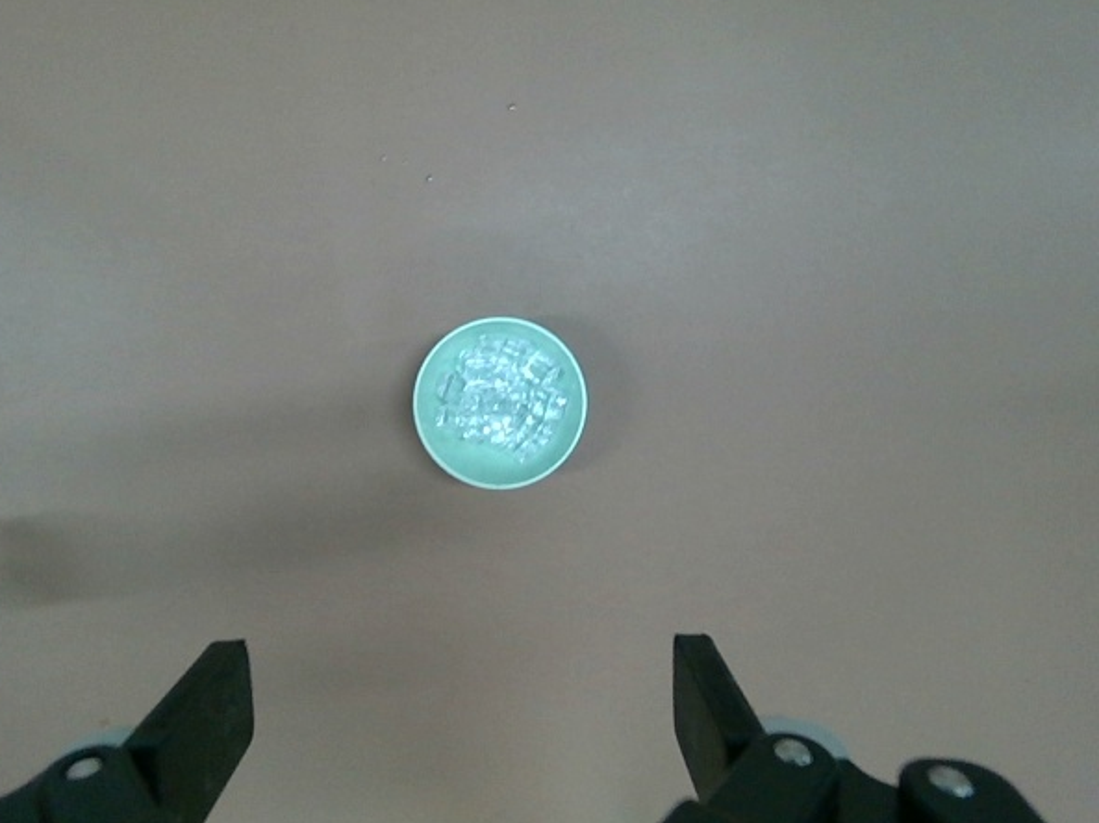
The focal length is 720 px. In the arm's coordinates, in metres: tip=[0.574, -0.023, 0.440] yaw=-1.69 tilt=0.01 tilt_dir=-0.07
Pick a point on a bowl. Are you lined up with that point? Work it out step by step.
Bowl: at (482, 464)
Where the gripper would land: (492, 406)
Offset right in the picture ≈ -0.008 m
Offset up in the picture ≈ -0.047 m
Picture right, in the arm's axes = (cos(yaw), sin(yaw)) = (cos(-1.69), sin(-1.69)) = (-0.119, -0.993)
Picture up, in the arm's axes = (-sin(yaw), cos(yaw)) = (0.993, -0.119)
Move = offset right × picture right + offset up × picture up = -0.008 × (-0.119, -0.993) + (-0.047) × (0.993, -0.119) = (-0.046, 0.014) m
Target = tip + move = (0.574, -0.023) + (-0.046, 0.014) = (0.528, -0.009) m
Length of the move = √((-0.046)² + 0.014²) = 0.048 m
Lined up (within 0.02 m)? 0.048 ≥ 0.02, so no
